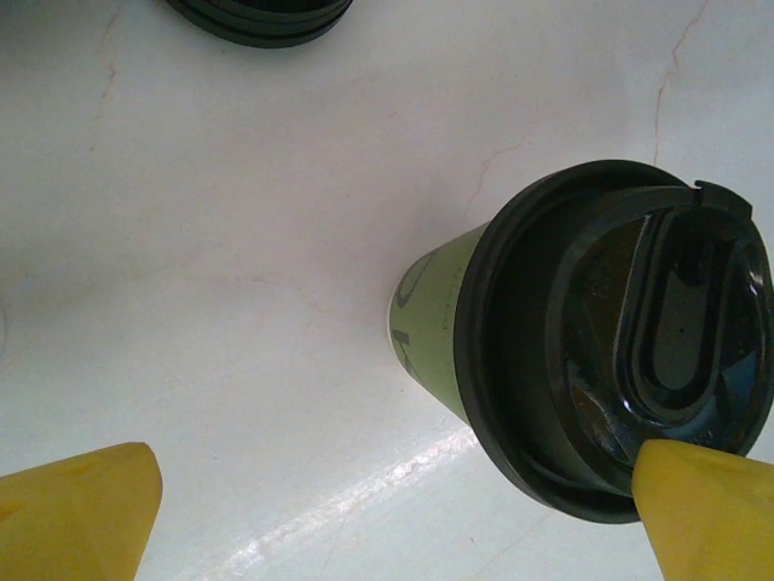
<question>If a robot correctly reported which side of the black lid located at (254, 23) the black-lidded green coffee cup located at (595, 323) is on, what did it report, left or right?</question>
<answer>Right</answer>
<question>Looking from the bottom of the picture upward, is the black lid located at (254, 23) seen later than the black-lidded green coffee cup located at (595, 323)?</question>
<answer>Yes</answer>
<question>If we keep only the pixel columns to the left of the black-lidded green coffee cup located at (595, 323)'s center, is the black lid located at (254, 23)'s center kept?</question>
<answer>Yes</answer>
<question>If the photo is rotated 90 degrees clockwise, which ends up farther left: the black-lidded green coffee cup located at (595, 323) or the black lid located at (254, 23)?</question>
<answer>The black-lidded green coffee cup</answer>
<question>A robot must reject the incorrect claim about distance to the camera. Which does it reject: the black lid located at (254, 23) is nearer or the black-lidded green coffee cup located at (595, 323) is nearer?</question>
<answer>The black lid is nearer</answer>
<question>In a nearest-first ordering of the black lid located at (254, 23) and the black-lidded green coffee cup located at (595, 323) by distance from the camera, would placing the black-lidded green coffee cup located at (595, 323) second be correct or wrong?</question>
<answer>Wrong</answer>
